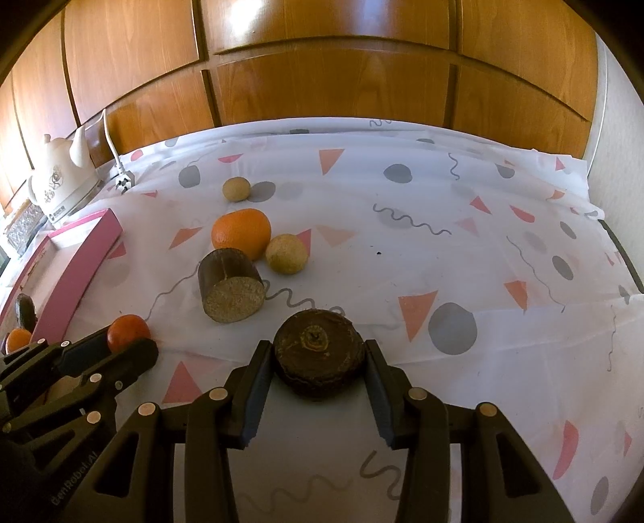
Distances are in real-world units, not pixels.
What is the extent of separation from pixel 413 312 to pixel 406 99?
1.117 feet

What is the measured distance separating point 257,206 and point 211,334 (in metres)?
0.127

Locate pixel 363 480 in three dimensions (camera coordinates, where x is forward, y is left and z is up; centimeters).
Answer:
(7.8, -2.0, -8.4)

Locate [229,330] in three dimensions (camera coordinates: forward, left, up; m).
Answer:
(0.130, 0.048, -0.027)

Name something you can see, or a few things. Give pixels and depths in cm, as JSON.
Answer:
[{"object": "thin white cloth", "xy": [402, 249], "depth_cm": 16.6}, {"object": "dimpled orange", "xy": [241, 233], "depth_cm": 14.7}, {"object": "smaller tan ball", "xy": [236, 189], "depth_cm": 20.9}, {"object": "matte tan ball", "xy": [286, 253], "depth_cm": 14.7}]

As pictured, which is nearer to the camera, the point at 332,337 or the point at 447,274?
the point at 332,337

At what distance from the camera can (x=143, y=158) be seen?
12.89 inches

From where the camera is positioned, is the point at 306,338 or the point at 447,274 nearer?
the point at 306,338

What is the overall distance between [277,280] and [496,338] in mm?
140

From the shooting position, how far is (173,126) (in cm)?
32.9

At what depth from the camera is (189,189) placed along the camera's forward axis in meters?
0.241

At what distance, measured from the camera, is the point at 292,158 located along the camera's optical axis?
22.8 centimetres

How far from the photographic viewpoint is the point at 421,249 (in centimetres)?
16.5

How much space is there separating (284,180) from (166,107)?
0.321m

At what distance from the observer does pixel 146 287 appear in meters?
0.153

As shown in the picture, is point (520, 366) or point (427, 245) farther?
point (427, 245)

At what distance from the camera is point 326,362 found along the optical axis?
98 mm

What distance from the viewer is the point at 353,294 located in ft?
0.472
